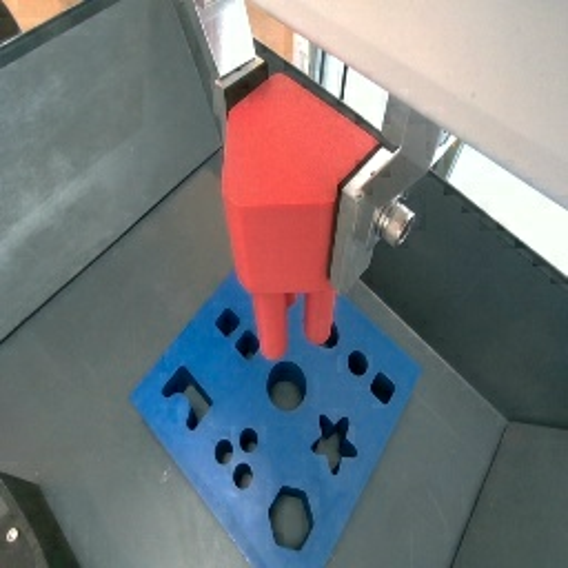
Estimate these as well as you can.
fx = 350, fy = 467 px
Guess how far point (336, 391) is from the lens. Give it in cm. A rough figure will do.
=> 38
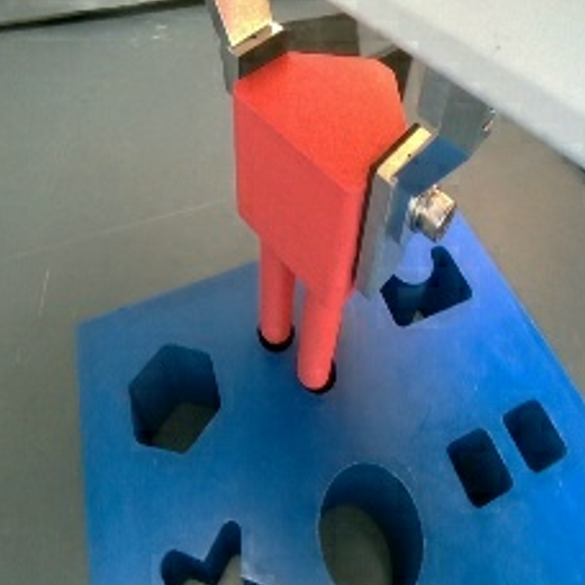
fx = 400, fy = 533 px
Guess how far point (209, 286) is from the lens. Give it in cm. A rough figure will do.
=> 22
